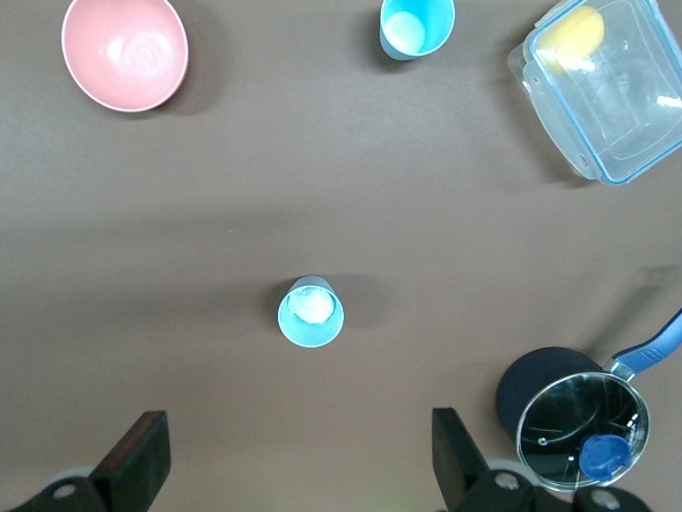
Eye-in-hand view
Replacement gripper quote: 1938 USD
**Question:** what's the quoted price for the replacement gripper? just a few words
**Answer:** 1938 USD

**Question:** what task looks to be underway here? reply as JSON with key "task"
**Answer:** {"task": "tabletop manipulation of kitchenware, exact goal unclear"}

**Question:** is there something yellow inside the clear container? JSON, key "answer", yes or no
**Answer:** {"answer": "yes"}

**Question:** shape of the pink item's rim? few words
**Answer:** round, circular

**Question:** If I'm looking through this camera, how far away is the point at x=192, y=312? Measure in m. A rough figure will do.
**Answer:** The point at x=192, y=312 sits 0.60 metres from the camera.

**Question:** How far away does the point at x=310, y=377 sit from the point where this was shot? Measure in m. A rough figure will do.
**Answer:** Measured from the camera, the point at x=310, y=377 is 0.63 metres away.

